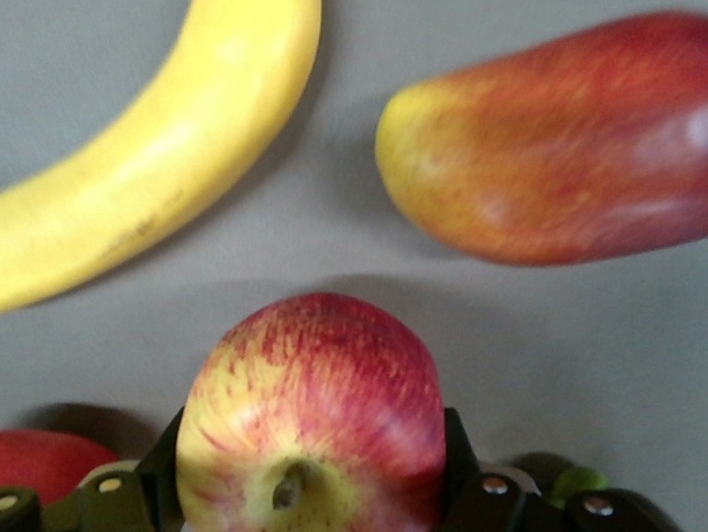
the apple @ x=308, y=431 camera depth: 11.7 cm
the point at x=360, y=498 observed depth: 12.1 cm
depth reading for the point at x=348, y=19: 17.5 cm
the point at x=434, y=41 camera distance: 17.5 cm
